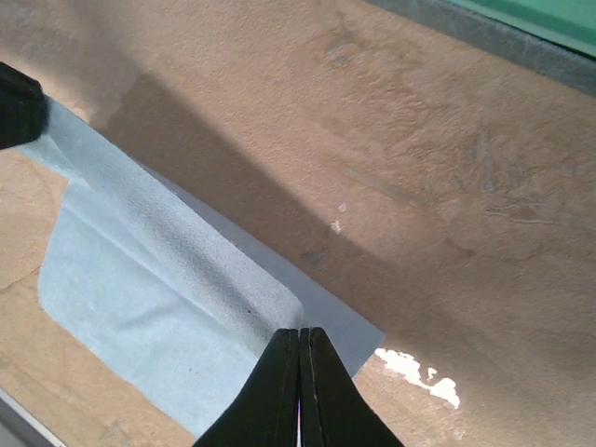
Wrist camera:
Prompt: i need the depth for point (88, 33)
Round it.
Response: Estimated at 14 cm.

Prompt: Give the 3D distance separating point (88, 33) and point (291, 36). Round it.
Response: Somewhere around 8 cm.

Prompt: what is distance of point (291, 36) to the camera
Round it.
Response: 11 cm or so.

